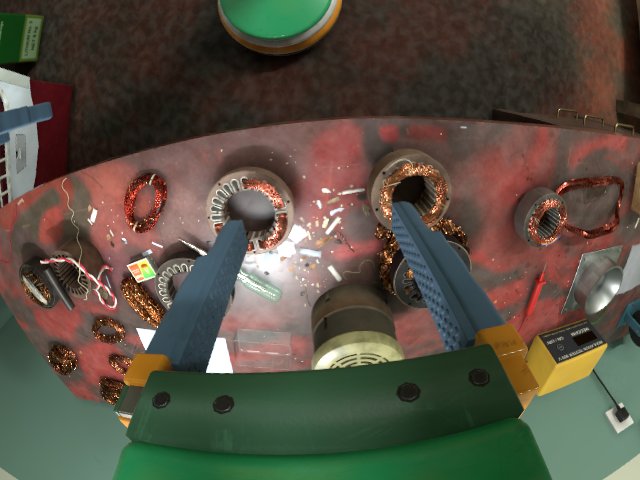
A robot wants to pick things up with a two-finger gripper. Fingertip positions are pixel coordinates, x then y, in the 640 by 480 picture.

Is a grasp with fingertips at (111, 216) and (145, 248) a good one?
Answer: No

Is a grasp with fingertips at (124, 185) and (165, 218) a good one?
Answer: Yes

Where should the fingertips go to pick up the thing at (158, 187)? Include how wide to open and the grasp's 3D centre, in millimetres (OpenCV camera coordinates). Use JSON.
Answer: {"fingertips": [[124, 185], [165, 219]], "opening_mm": 90, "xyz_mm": [-279, -60, 435]}

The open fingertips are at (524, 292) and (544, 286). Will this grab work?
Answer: Yes

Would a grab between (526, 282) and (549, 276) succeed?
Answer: Yes

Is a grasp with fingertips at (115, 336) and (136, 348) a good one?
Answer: No

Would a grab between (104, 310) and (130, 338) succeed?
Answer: No

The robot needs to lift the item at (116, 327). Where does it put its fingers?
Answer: [[92, 316], [117, 343]]

